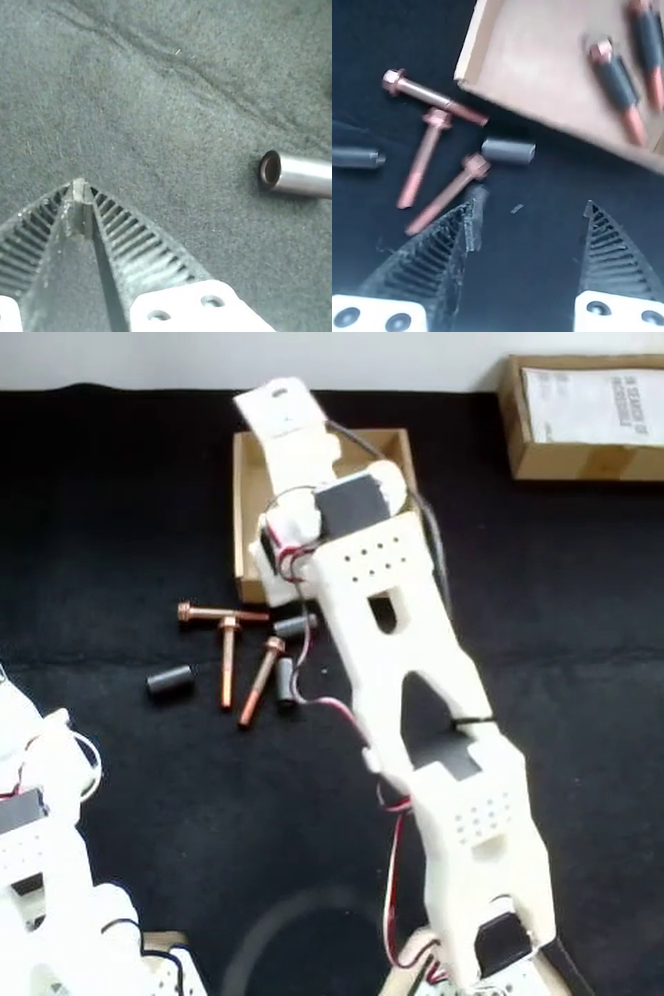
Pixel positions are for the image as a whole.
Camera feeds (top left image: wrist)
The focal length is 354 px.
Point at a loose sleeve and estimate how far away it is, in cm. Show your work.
Pixel: (306, 175)
Edges: (301, 195), (309, 158)
Size in the image = √((309 − 301)² + (195 − 158)²) = 38 px
Real size ≈ 1.6 cm
Depth = focal length × real size ÷ size in the image = 354 × 1.6 ÷ 38 = 14.9 cm
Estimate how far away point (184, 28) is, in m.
0.167
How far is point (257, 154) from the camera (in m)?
0.162
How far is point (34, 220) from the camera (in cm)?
10.5
